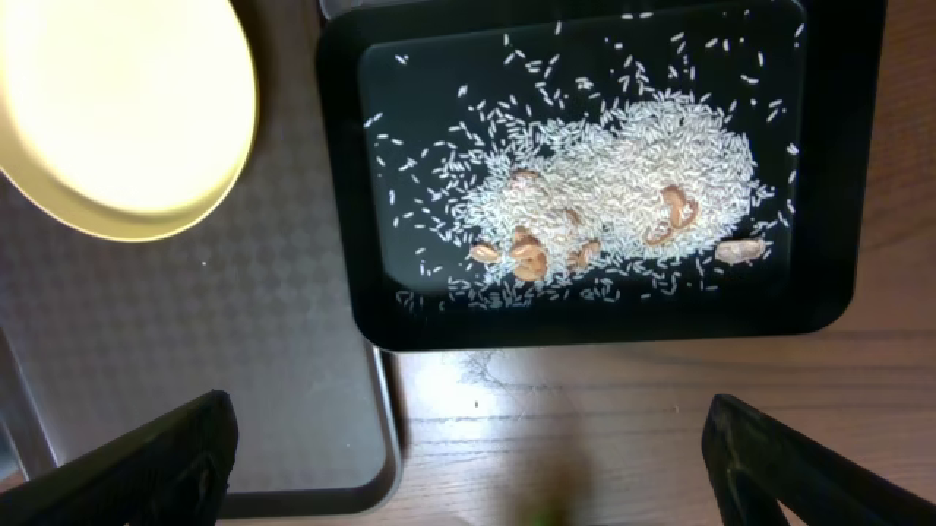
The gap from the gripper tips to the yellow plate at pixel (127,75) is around 32 centimetres.
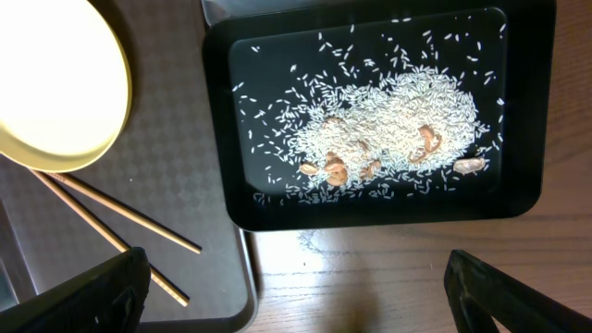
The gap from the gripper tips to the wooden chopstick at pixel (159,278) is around 31 centimetres.
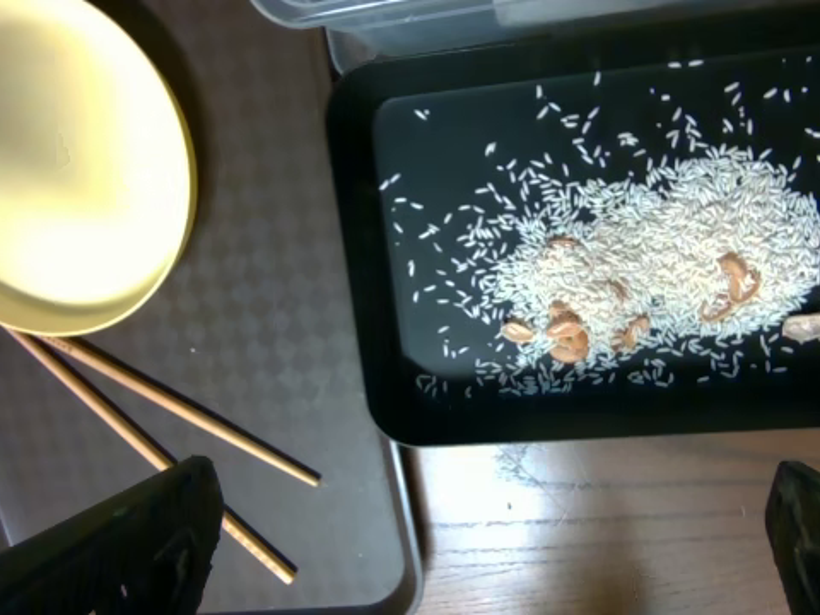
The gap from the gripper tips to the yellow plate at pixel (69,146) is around 34 centimetres.
